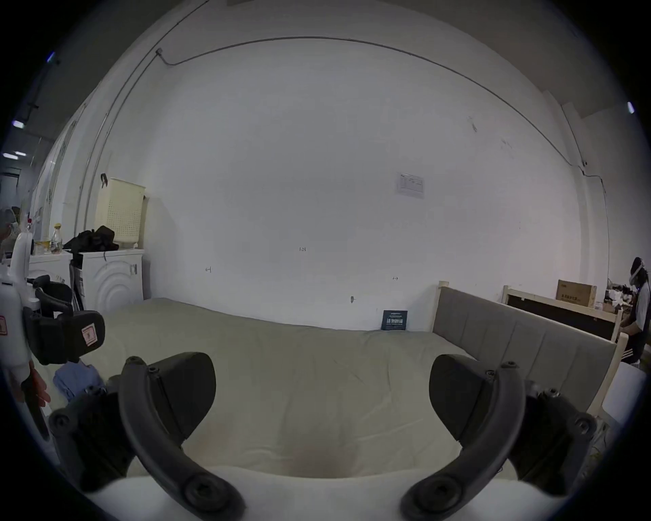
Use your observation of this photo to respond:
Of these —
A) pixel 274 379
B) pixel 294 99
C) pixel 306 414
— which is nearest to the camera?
pixel 306 414

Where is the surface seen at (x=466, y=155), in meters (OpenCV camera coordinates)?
(1.179, -0.885, 1.176)

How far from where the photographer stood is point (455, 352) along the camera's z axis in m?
0.750

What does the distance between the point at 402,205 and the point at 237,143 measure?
4.024 feet

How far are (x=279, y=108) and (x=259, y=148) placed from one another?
37.2cm

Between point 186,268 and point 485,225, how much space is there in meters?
2.325

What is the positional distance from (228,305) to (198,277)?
297 millimetres

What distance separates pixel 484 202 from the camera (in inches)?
47.19

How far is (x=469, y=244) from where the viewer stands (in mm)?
1206

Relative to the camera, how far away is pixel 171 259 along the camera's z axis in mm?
1137

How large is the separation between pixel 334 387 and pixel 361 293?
0.696 metres

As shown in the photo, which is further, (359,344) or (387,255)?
(387,255)

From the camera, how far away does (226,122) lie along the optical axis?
1.097m

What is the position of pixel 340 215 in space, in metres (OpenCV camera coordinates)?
(0.091, -0.280, 1.167)

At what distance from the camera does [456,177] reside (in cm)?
118.1

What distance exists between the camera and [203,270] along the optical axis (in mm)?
1149

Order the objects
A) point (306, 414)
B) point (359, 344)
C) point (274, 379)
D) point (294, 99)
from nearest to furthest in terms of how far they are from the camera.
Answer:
1. point (306, 414)
2. point (274, 379)
3. point (359, 344)
4. point (294, 99)

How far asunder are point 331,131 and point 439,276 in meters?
1.262

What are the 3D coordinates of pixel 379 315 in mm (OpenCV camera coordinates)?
(354, 358, 1201)

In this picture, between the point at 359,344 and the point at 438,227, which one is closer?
the point at 359,344

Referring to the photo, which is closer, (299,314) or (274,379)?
(274,379)

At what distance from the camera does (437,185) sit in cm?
117.9

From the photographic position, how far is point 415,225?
1.185 m
